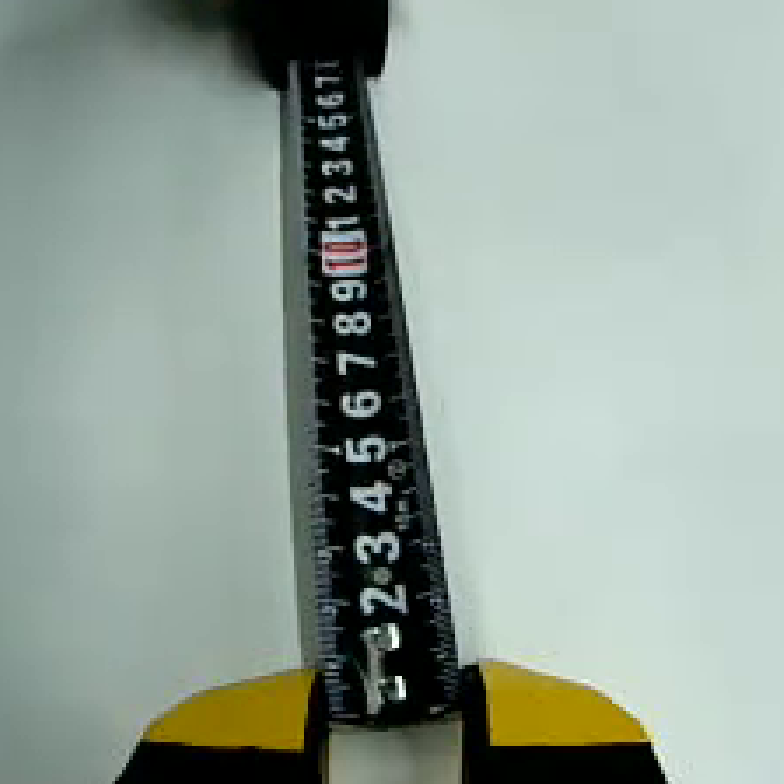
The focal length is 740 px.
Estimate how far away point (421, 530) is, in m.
0.13
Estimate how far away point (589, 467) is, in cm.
15.3
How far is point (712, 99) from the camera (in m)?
0.22
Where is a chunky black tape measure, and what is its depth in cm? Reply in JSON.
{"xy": [376, 551], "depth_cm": 13.0}
